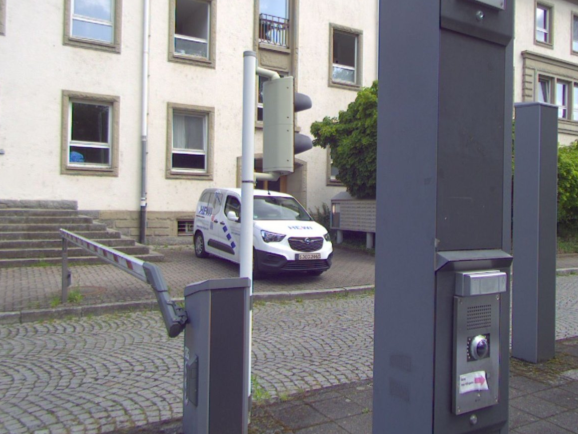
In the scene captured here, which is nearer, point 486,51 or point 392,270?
point 486,51

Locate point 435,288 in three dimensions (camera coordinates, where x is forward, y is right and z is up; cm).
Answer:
(1012, 297, -139)

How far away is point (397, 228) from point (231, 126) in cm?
1148

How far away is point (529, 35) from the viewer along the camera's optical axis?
1.11m

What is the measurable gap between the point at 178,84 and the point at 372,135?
14812 millimetres

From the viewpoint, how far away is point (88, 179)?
14.1 meters

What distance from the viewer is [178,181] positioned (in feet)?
50.5

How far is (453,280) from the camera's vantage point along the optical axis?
11.3 metres

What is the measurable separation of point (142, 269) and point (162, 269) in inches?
16.3

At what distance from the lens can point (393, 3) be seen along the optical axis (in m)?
1.26

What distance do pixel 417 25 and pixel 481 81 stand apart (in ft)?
0.77

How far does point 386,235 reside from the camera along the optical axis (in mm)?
15868

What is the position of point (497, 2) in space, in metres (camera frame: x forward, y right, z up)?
(1.22, 0.52, 0.52)

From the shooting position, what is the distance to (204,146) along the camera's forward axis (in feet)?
51.9

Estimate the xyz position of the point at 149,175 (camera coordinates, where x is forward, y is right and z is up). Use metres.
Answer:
(14.93, -4.22, 1.21)

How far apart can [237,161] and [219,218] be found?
861cm

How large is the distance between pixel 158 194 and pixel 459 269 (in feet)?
29.1

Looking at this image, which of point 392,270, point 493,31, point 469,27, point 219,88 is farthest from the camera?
point 219,88

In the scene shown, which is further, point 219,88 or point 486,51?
point 219,88

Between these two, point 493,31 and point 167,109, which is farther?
point 167,109

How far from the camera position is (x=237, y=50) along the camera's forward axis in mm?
2985

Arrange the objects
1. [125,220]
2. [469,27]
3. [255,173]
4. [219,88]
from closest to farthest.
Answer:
[469,27], [255,173], [125,220], [219,88]

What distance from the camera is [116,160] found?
1445 cm
